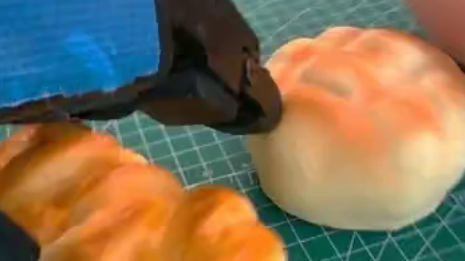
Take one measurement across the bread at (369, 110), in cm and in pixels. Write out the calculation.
Physical size ≈ 6.9 cm
Edge pixels: (340, 228), (390, 29)
Size in the image = sqrt((390 - 340)^2 + (228 - 29)^2) = 205 px
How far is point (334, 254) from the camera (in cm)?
17.6
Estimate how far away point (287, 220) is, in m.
0.188
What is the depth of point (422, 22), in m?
0.201
